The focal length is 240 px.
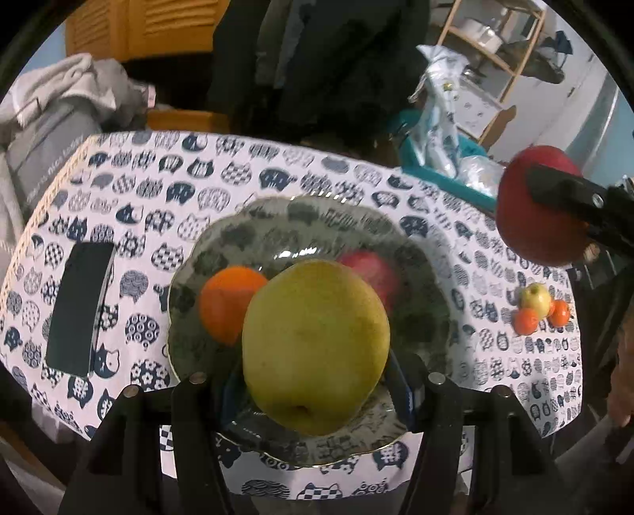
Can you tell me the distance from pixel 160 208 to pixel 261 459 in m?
0.29

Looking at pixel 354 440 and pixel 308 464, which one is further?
pixel 354 440

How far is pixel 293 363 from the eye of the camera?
0.07 m

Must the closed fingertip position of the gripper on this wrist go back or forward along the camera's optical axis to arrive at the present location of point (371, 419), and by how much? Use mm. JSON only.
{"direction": "forward", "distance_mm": 58}

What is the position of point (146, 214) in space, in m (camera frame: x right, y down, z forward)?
(-0.210, -0.066, 0.245)

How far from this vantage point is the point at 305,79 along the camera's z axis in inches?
14.79

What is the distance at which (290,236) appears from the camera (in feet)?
0.92

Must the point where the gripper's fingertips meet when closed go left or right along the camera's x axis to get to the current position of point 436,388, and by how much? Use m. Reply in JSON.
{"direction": "right", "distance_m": 0.040}

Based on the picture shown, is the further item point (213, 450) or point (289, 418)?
point (289, 418)

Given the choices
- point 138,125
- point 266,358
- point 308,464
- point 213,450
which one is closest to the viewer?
point 213,450

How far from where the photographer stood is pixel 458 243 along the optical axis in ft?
1.07

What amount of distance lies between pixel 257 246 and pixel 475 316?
300 millimetres

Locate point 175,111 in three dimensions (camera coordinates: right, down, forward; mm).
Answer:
(-446, -496, 560)

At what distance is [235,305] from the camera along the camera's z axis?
0.566 ft

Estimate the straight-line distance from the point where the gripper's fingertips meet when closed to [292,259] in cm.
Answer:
14.6

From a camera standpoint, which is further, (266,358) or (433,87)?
(433,87)

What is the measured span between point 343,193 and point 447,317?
20.7 centimetres

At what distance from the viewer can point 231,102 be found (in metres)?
0.45

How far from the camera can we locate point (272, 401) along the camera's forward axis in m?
0.07

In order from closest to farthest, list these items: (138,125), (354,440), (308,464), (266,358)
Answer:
1. (266,358)
2. (308,464)
3. (354,440)
4. (138,125)

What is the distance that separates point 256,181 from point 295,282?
0.25 m

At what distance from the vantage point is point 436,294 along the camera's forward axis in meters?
0.20

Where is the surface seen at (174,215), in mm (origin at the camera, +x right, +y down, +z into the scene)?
(-170, -63, 256)

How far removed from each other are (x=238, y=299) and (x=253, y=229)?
0.12m

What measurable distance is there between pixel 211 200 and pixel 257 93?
362 millimetres

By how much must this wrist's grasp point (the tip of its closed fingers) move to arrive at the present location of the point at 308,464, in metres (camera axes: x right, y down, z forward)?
(-0.005, 0.116, 0.009)

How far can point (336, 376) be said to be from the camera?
7.1 cm
